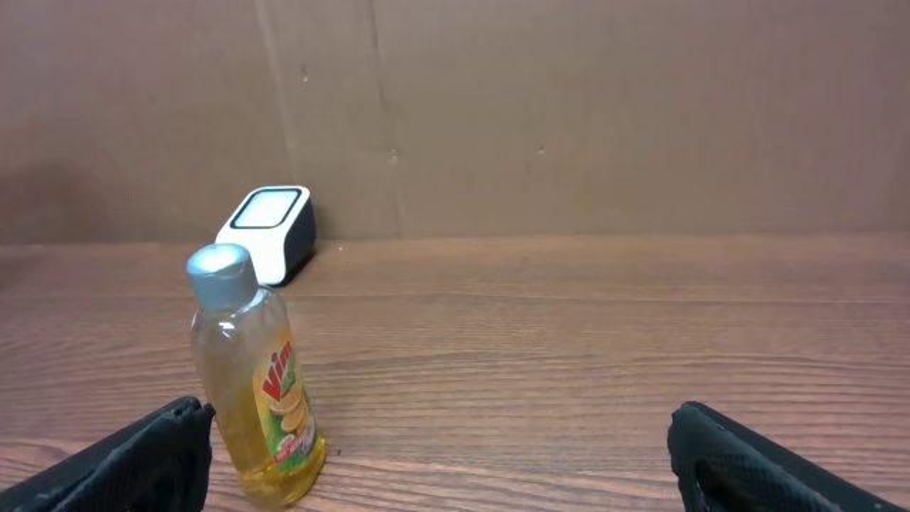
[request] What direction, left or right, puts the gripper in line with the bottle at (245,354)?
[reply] left
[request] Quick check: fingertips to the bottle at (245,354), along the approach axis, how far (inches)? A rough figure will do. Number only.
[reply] 5
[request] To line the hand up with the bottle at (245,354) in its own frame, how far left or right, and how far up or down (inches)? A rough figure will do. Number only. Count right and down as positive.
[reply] -4, 3
